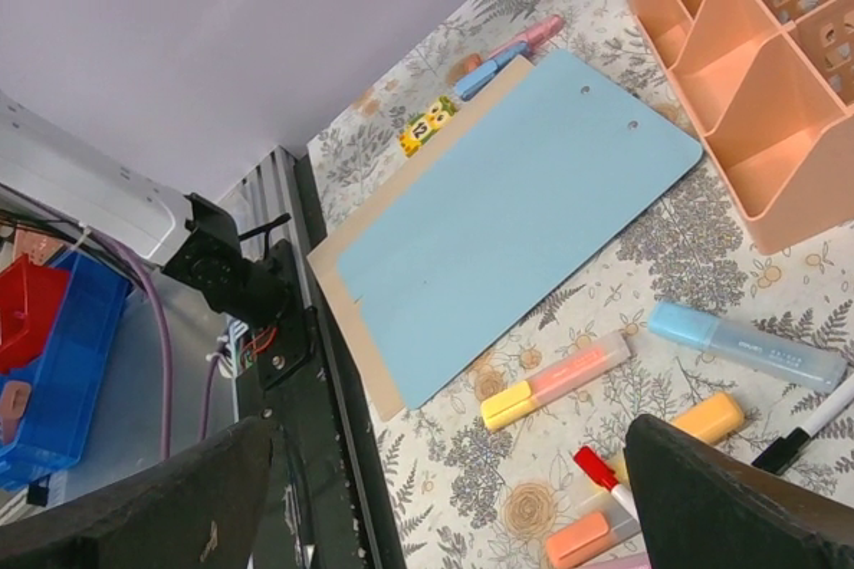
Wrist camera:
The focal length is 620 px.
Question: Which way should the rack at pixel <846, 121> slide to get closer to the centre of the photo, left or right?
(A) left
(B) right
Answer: (A)

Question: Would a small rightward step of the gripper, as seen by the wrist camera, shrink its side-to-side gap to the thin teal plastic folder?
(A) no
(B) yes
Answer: (B)

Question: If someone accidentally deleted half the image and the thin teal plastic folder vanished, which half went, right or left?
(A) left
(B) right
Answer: (B)

